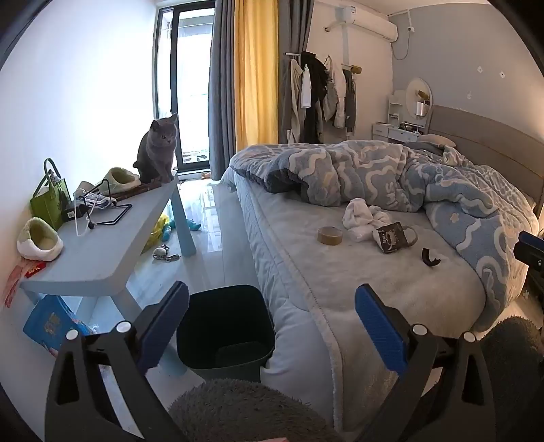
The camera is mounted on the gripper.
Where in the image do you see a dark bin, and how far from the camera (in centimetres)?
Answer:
<226, 326>, 58.8 cm
